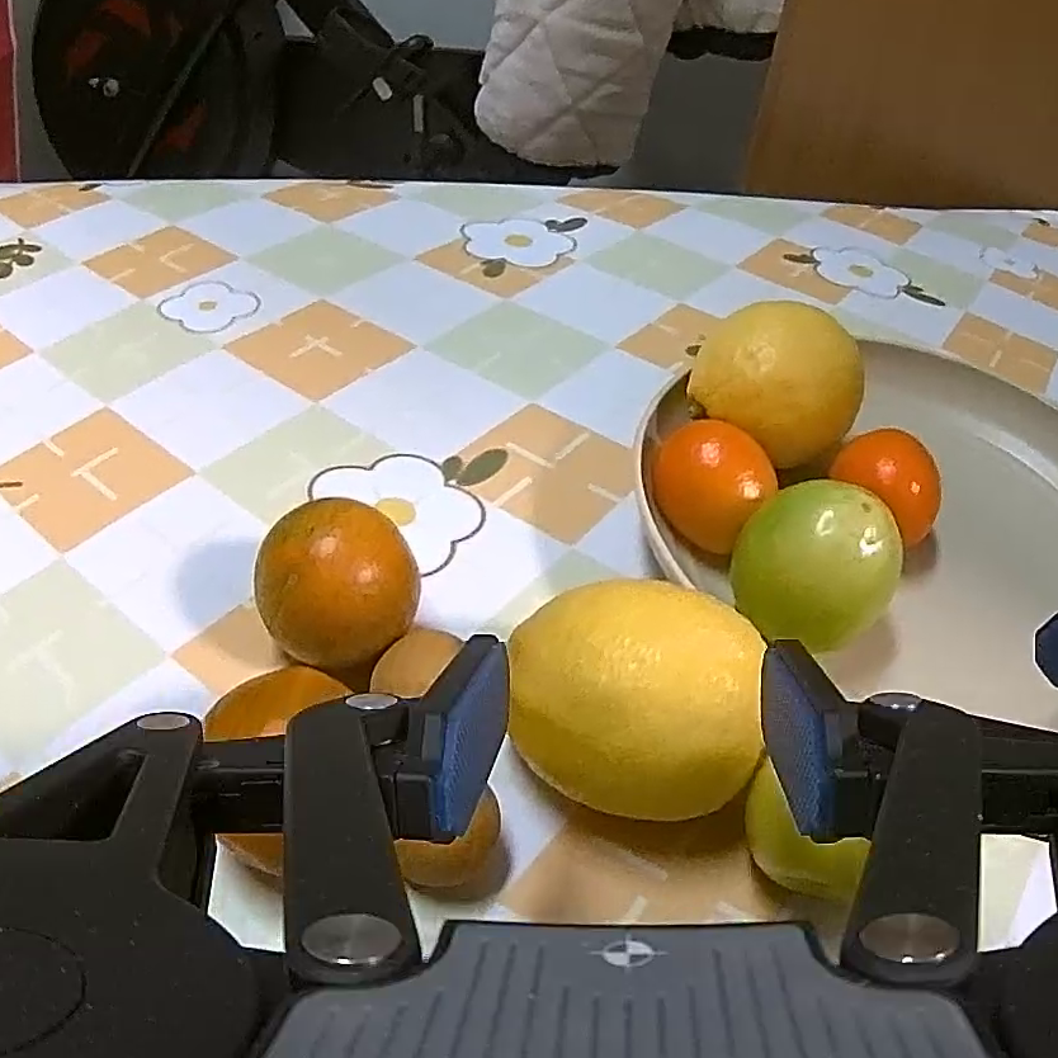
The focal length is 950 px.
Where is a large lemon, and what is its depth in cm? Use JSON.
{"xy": [634, 679], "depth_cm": 19.6}
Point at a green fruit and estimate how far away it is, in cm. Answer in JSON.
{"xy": [817, 560], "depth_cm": 24.6}
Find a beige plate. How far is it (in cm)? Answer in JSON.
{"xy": [1043, 525], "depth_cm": 32.3}
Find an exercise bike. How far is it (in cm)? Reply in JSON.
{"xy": [169, 66], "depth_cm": 107.8}
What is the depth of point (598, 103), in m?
0.831
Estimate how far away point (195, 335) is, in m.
0.347
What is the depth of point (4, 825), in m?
0.067
